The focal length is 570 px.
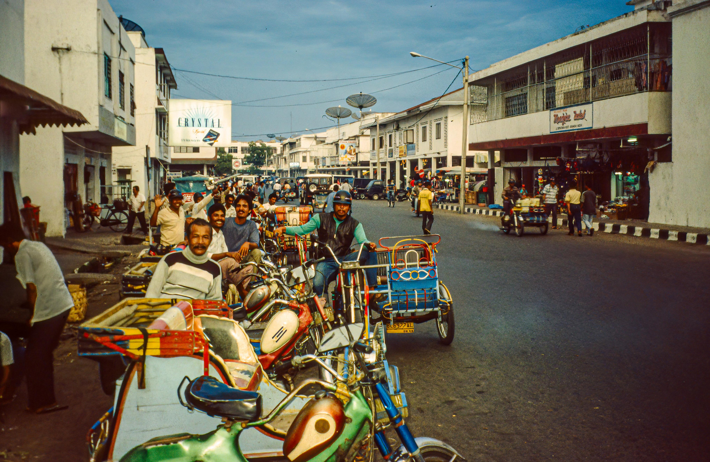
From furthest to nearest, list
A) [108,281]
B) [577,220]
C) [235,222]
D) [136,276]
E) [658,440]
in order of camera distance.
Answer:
[577,220], [108,281], [235,222], [136,276], [658,440]

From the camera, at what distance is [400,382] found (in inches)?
198

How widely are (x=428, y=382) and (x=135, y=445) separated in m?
2.90

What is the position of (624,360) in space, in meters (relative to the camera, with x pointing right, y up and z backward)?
(2.60, -1.25, -5.50)

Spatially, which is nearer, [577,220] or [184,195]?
[577,220]

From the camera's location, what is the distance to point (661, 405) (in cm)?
436

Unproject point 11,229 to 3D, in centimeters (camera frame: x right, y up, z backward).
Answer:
(-288, 1, -479)

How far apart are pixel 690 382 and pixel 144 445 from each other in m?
4.47

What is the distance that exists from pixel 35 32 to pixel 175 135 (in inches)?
1178

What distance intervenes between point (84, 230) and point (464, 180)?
1845 cm

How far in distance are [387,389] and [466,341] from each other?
3768 mm

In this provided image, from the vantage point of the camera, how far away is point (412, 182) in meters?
46.3

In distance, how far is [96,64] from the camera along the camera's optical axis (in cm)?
1677

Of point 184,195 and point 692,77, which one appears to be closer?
point 692,77

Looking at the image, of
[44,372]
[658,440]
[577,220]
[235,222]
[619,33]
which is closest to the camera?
[658,440]

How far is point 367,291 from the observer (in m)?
5.51

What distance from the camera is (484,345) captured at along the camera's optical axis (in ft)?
20.0

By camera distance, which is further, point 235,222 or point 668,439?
point 235,222

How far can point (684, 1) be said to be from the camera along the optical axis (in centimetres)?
1802

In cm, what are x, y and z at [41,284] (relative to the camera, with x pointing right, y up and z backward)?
(-250, -43, -454)

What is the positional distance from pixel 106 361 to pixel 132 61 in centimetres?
2483

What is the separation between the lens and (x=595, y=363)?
213 inches

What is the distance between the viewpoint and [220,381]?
258 cm
